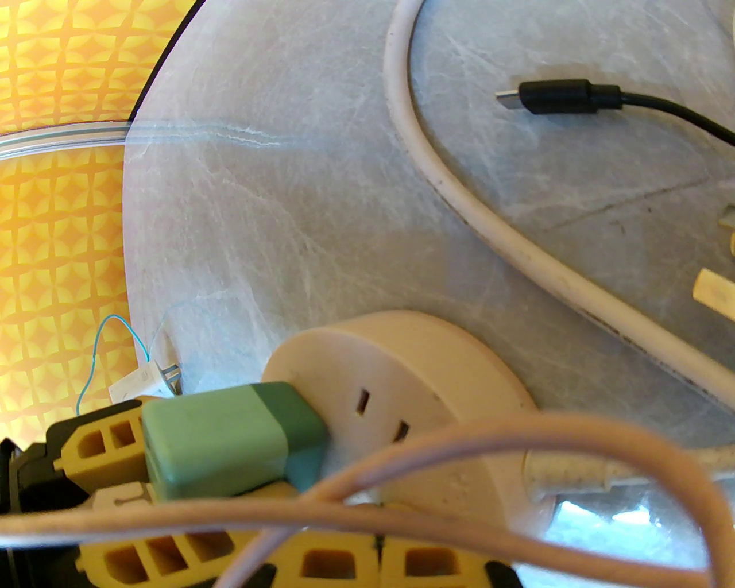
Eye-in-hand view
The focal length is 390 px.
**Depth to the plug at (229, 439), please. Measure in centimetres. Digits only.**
8.2

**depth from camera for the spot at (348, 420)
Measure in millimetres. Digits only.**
95

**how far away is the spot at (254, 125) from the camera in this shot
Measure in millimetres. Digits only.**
163

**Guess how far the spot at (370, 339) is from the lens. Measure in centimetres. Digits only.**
8.8

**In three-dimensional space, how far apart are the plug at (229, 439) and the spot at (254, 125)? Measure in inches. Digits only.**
5.8

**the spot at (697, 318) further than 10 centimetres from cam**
No.

